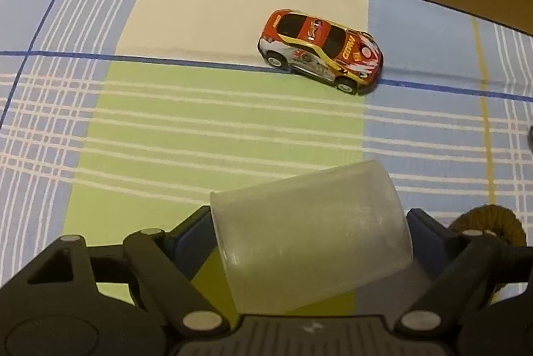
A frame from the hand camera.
* **the translucent plastic cup grip opening:** 47 millimeters
* **camera depth of the translucent plastic cup:** 126 millimeters
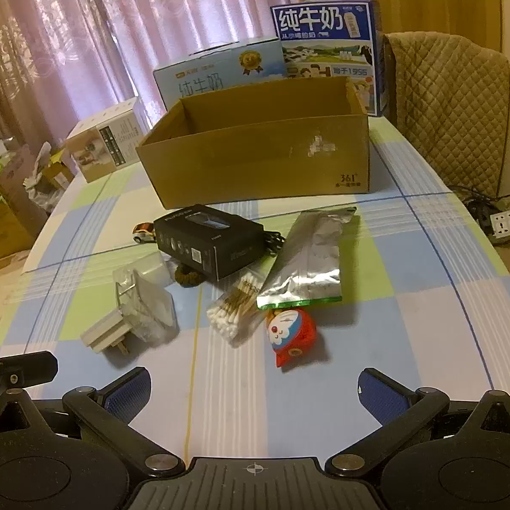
* **the red Doraemon toy grip opening:** 42 millimeters
* **camera depth of the black product box at [212, 240]:** 339 millimeters
